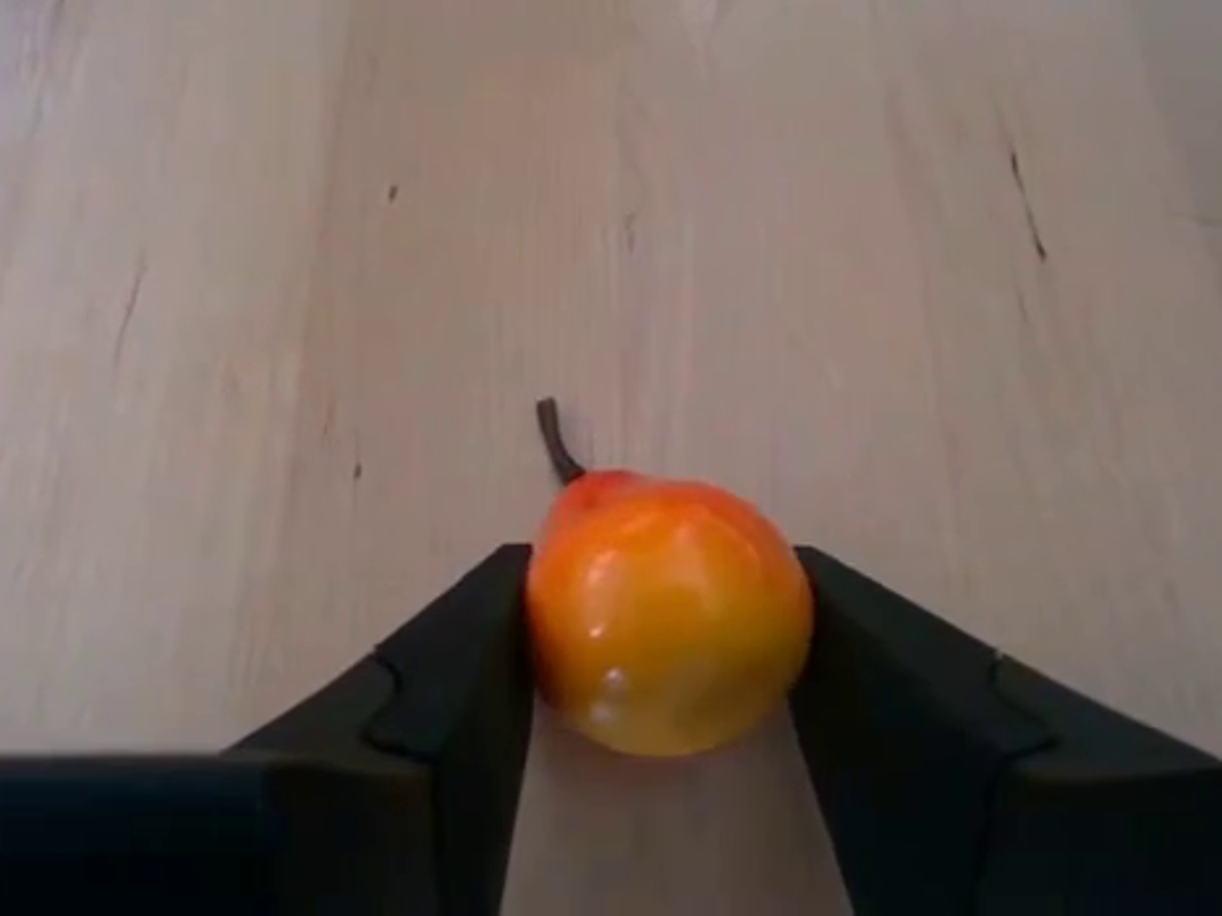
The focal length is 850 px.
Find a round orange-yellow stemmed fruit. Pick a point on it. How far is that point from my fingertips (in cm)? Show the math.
Where the fingertips would meet: pixel (667, 586), depth ≈ 10.9 cm
Round orange-yellow stemmed fruit: pixel (665, 616), depth ≈ 8.6 cm
Ahead = object depth - fingertip depth = 8.6 - 10.9 = -2.3 cm
Right of the fingertips ≈ -0.2 cm
Down from the fingertips ≈ -0.1 cm
Total distance = √(ahead² + right² + down²) = √((-2.3)² + (-0.2)² + (-0.1)²) = 2.3 cm
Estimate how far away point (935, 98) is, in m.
0.14
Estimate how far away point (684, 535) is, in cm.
8.9
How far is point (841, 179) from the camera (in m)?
0.14
